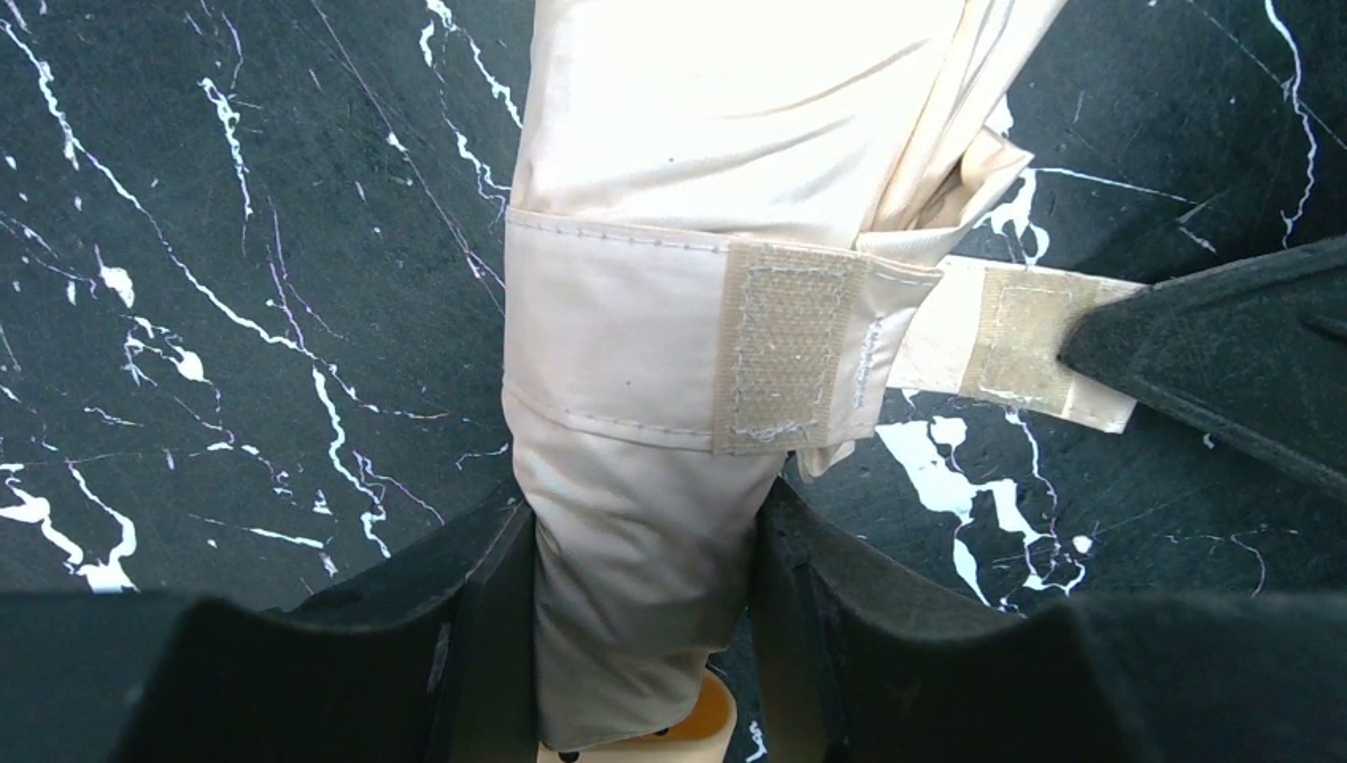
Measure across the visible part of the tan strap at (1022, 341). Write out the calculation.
Physical size ≈ 2.9 cm
Opposite edges: (1009, 406), (1038, 268)
Size in the image = √((1038 − 1009)² + (406 − 268)²) = 141 px
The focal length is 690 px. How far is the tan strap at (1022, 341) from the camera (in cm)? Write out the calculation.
Depth = focal length × physical size ÷ size in the image = 690 × 2.9 ÷ 141 = 14.2 cm
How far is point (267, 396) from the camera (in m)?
0.153
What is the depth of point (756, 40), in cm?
8.6
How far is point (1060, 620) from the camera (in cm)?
4.0
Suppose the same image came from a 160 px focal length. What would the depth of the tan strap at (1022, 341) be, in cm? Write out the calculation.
Depth = focal length × physical size ÷ size in the image = 160 × 2.9 ÷ 141 = 3.3 cm
